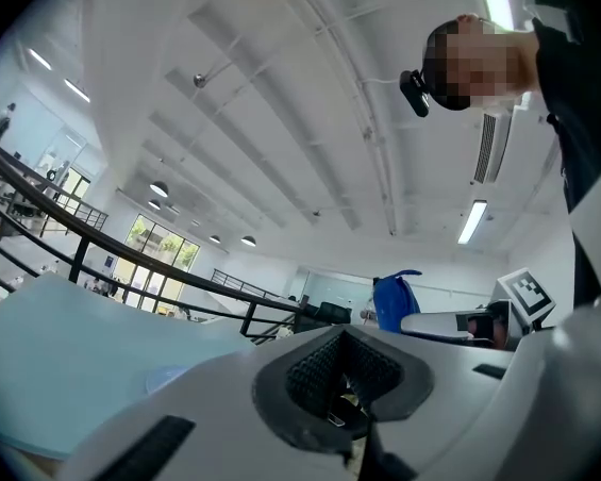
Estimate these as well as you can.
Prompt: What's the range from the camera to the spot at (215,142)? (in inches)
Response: Around 126.0 inches.

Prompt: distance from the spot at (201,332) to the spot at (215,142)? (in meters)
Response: Around 4.008 meters.

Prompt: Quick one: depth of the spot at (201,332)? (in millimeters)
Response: Around 765 millimeters.

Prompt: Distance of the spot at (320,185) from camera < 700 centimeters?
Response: Yep.

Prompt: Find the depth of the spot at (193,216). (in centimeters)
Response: Around 627.1 centimeters.

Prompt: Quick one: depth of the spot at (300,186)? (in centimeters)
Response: Around 410.8 centimeters.

